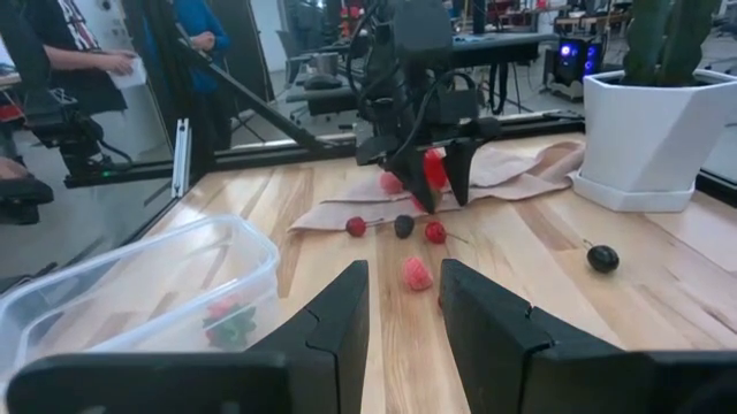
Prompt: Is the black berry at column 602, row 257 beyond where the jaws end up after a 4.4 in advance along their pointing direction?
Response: yes

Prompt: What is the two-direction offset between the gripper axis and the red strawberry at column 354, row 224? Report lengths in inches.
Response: Move 1.2 in left and 4.7 in down.

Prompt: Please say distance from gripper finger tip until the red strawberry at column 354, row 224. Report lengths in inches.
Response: Around 13.3 in, I'd say.

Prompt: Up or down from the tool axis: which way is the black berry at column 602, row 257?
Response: The gripper should go down.

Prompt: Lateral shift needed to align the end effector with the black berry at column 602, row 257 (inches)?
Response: Maybe 8.0 in right.

